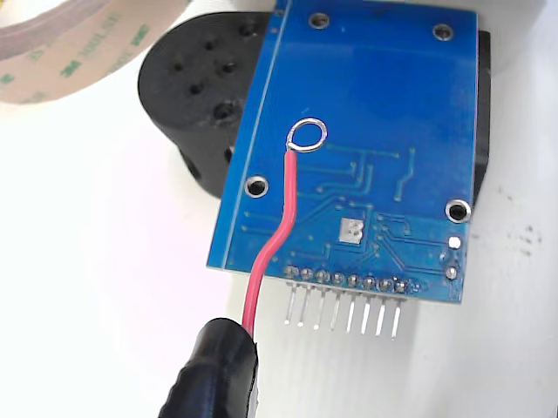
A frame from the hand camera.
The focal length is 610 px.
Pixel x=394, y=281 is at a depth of 19.8 cm.
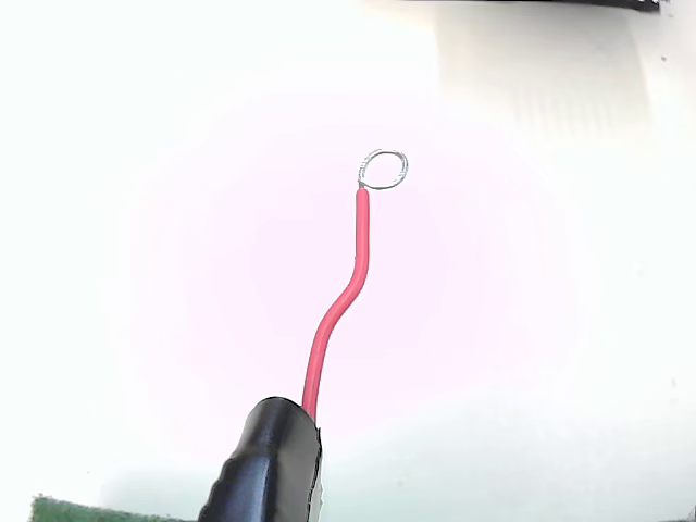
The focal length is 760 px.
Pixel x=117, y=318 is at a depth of 27.2 cm.
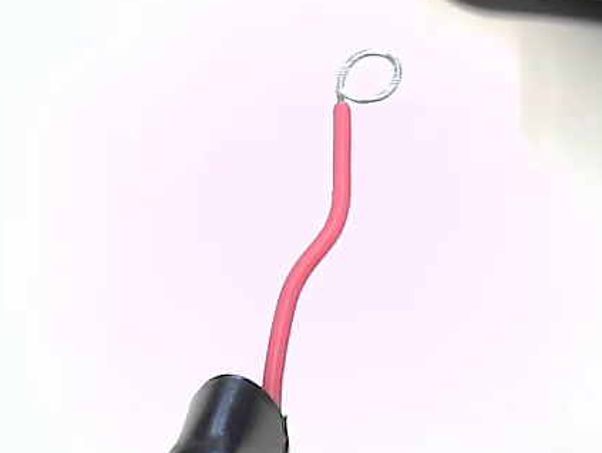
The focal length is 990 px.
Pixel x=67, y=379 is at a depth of 31.0 cm.
